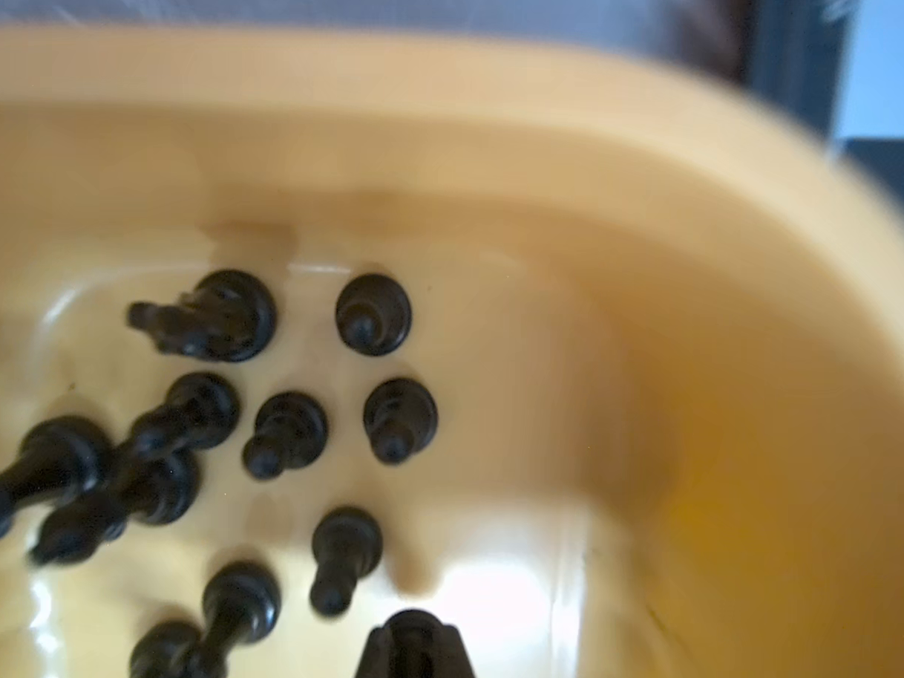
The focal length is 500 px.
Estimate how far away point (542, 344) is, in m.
0.104
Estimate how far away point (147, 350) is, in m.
0.111
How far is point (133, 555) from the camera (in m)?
0.120
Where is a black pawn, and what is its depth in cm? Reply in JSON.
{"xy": [291, 421], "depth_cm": 10.4}
